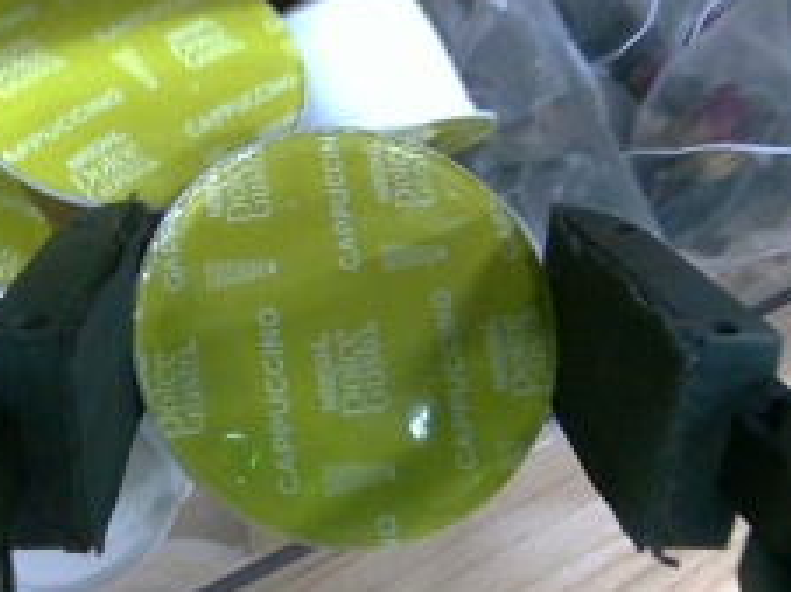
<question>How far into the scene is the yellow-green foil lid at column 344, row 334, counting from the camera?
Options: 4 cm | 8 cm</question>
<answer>8 cm</answer>
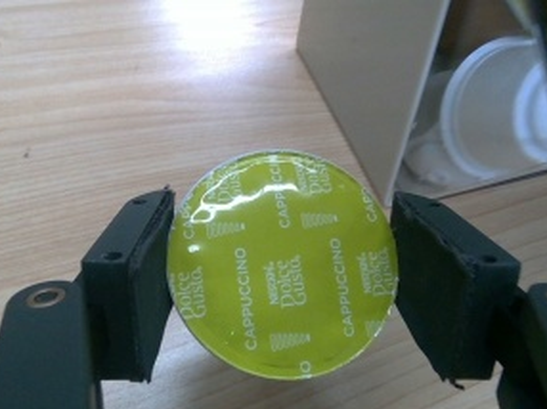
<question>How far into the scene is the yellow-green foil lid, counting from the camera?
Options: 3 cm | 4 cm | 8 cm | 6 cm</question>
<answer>8 cm</answer>
